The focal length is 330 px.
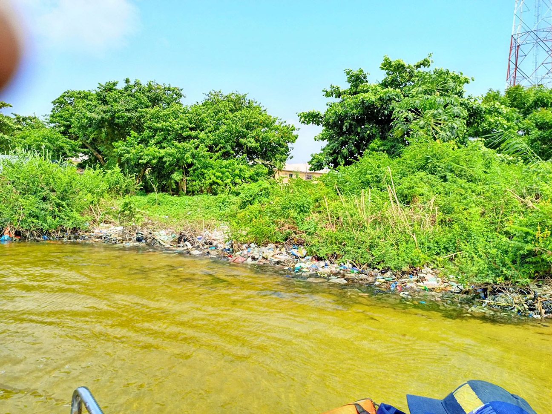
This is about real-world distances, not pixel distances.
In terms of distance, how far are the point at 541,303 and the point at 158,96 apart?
21.9 metres

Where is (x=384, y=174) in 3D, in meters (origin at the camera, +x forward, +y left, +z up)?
(8.75, -2.88, 0.85)

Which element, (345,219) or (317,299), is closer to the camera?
(317,299)

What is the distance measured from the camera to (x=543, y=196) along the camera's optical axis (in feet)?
16.9

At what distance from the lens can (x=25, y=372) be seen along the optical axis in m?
2.89

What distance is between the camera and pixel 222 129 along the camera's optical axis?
18.1m

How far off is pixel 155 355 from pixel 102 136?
2215 cm

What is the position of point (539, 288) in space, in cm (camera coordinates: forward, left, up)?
(452, -361, -111)

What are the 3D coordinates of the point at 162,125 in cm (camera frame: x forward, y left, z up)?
(1789, 615, 442)

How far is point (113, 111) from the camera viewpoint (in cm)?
1984

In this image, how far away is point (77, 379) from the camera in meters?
2.77

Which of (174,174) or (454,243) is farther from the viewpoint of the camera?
(174,174)

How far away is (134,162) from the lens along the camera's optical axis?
18.3m

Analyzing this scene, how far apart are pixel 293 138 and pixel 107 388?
1843 centimetres

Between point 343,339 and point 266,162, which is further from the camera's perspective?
point 266,162

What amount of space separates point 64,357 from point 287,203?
5.77 meters

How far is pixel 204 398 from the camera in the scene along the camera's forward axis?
2.59 m

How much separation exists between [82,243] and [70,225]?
1056 mm

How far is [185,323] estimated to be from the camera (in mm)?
4016

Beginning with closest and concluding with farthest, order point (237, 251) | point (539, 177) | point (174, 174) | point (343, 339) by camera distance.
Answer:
1. point (343, 339)
2. point (539, 177)
3. point (237, 251)
4. point (174, 174)

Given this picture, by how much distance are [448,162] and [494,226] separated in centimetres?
337

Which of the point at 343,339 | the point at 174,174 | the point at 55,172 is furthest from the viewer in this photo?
the point at 174,174

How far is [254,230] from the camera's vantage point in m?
8.03
